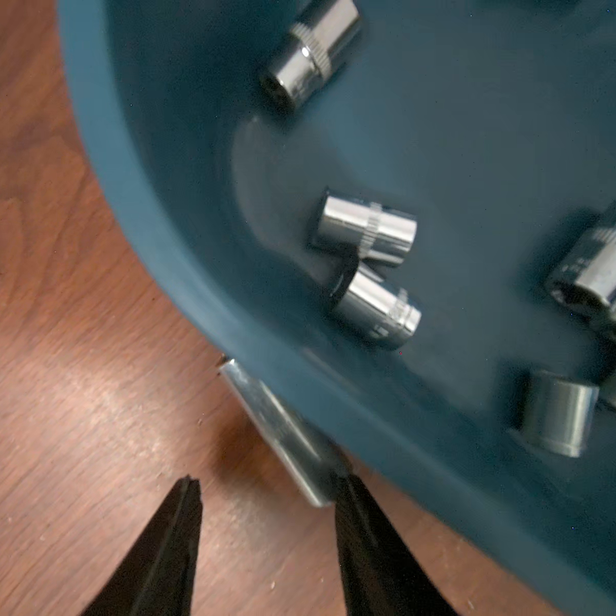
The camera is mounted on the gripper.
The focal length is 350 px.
<question>Report the depth value at the long chrome cylindrical socket at (364, 227). (Unit: centimeters) Leave out the unit.</question>
<answer>9.1</answer>
<question>How long is the long chrome cylindrical socket at (364, 227) at its longest point? (Unit: centimeters) Leave out the unit.</question>
<answer>2.6</answer>
